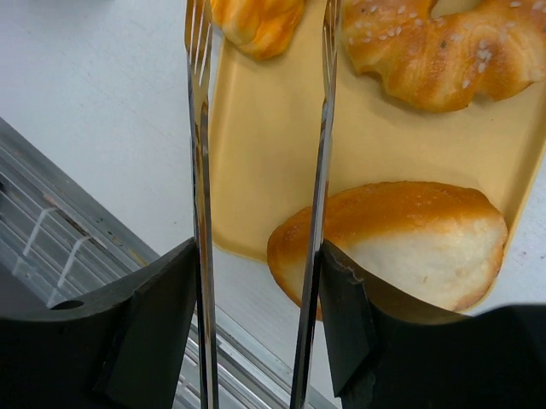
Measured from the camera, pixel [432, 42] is 18.2 cm away.
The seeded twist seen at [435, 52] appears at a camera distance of 18.2 cm.
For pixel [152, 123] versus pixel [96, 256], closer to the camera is pixel [152, 123].
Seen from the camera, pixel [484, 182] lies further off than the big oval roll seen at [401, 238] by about 4.4 cm.
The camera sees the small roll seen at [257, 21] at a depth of 21.8 cm.
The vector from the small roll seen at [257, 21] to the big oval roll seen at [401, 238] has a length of 16.5 cm.
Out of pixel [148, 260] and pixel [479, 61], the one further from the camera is pixel [148, 260].
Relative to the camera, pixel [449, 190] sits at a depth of 19.8 cm.
